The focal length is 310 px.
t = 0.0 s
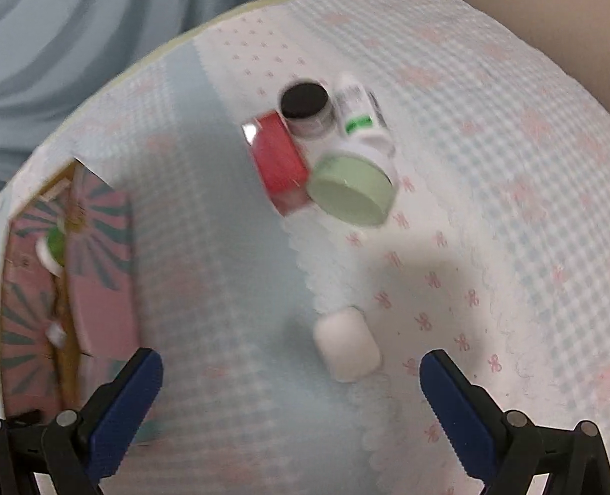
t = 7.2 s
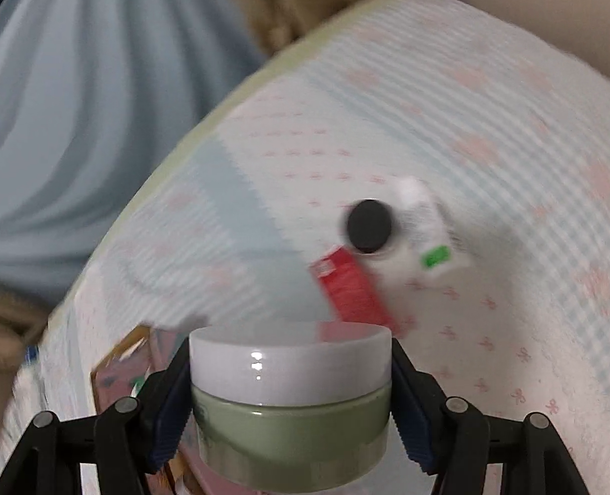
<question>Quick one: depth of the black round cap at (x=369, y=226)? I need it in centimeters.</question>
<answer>28.9</answer>
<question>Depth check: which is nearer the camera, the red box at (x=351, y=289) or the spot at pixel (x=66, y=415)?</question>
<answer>red box at (x=351, y=289)</answer>
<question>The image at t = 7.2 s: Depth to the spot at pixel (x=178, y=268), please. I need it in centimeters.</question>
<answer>45.2</answer>
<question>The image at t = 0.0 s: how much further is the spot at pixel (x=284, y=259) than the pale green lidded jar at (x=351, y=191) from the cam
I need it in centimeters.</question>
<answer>4.9</answer>
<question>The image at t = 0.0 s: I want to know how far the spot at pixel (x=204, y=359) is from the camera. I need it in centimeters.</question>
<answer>26.1</answer>
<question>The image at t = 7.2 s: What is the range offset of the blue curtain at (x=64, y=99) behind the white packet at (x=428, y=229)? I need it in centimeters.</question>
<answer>25.6</answer>
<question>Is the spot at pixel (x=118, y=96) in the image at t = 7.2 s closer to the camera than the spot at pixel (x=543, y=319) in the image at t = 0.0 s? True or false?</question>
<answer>false</answer>
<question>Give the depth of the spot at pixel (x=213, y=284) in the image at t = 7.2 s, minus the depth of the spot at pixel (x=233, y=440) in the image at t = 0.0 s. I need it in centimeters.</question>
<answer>18.1</answer>
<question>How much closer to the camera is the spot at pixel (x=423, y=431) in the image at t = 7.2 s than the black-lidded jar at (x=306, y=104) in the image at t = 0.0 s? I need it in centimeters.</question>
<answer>23.1</answer>
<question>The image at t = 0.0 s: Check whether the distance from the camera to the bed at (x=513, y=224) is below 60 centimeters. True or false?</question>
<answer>true</answer>
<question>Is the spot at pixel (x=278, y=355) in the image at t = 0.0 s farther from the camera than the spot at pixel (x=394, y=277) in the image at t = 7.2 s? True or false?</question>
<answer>false</answer>
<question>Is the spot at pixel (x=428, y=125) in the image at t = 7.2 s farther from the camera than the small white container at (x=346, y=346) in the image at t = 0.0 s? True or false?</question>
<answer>true</answer>
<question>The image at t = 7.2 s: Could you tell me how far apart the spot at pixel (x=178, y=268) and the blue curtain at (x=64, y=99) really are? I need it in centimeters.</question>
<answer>56.6</answer>
